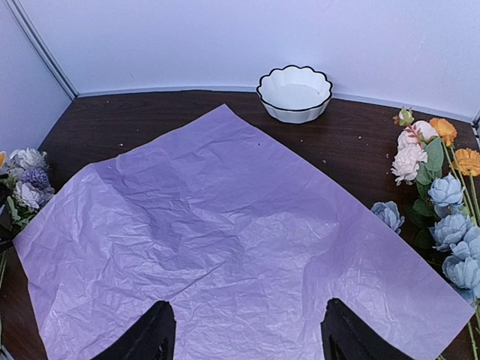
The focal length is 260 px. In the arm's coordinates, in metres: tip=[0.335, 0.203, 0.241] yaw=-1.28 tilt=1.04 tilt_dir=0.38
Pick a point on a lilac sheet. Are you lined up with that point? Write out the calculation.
Lilac sheet: pixel (208, 220)
Going straight down, the gripper lands at: (278, 327)
Offset right in the image ≈ -0.093 m
Offset up in the image ≈ 0.156 m
Image right, in the arm's axes = (cos(yaw), sin(yaw)) = (cos(-1.28), sin(-1.28)) = (0.287, -0.958)
Image up, in the arm's axes = (-sin(yaw), cos(yaw)) = (0.958, 0.287)
Move = offset right × image right + offset up × image up = -0.093 × (0.287, -0.958) + 0.156 × (0.958, 0.287) = (0.123, 0.134) m
Target = tip + move = (0.335, 0.203) + (0.123, 0.134) = (0.458, 0.337) m
Distance to move = √(0.123² + 0.134²) = 0.182 m
Lined up (within 0.02 m)? 0.182 ≥ 0.02, so no
